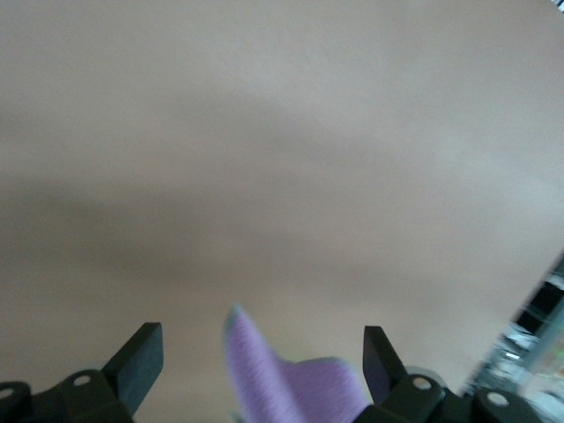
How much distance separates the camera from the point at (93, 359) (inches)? 19.3
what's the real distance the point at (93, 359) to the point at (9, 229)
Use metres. 0.230
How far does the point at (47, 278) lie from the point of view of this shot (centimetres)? 41.1
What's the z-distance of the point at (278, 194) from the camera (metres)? 0.506
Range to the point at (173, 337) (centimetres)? 53.8
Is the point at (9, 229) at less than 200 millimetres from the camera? no
